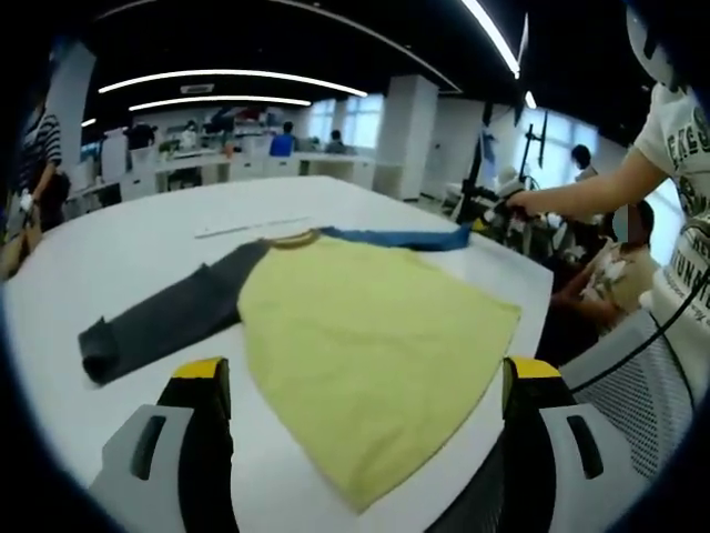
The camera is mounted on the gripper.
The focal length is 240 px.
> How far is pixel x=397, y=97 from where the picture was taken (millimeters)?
It's 3696 millimeters away.
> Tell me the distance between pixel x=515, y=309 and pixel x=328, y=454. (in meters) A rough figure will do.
Straight line: 0.36 meters.
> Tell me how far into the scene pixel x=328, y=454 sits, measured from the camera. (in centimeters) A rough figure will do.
Estimated at 13 centimeters.
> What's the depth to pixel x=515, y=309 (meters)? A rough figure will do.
It's roughly 0.34 meters from the lens.
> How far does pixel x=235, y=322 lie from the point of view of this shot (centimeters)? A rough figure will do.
Roughly 24 centimeters from the viewpoint.
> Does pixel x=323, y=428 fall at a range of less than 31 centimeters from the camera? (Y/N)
Y
